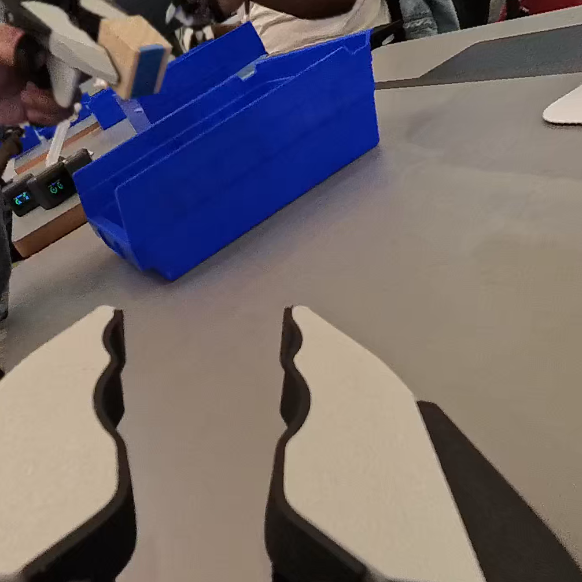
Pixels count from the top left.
the bin near (239, 150) range from camera ... 0.428 m
viewer distance to the spot at pixel (303, 548) ... 0.067 m
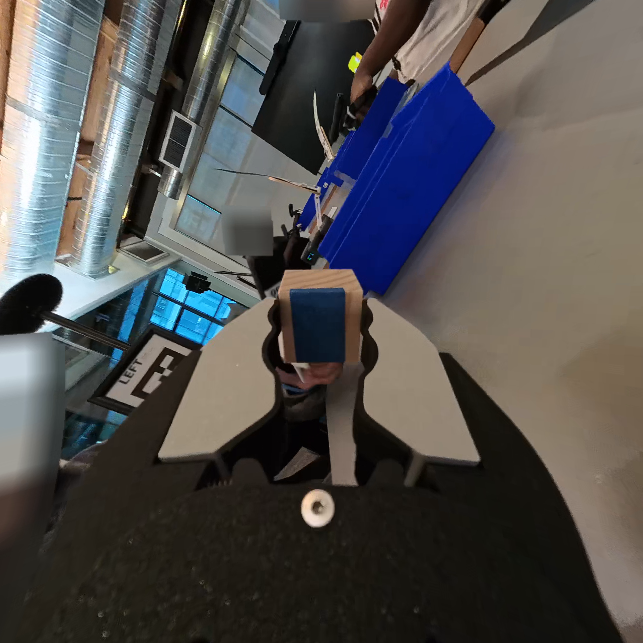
the blue plastic bin near (410, 188) range from camera ... 0.367 m
viewer distance to the spot at pixel (434, 266) ... 0.335 m
